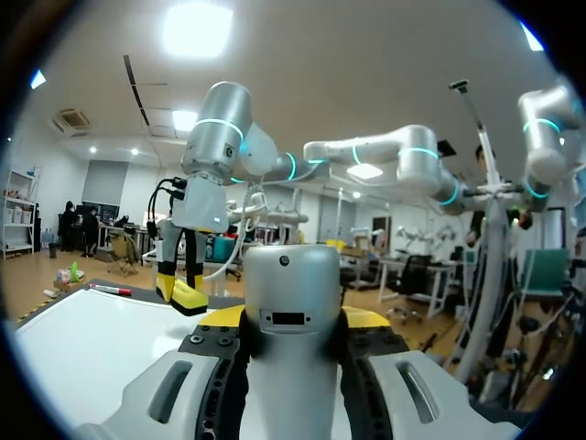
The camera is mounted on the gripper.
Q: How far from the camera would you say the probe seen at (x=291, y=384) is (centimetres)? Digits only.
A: 7.1
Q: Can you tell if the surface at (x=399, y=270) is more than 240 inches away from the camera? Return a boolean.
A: false
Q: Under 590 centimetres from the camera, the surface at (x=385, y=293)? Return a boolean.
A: true
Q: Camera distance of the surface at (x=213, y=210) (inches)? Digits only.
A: 10.4
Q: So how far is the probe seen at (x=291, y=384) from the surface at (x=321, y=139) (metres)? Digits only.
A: 3.356
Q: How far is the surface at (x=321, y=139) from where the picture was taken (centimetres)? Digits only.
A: 302.3
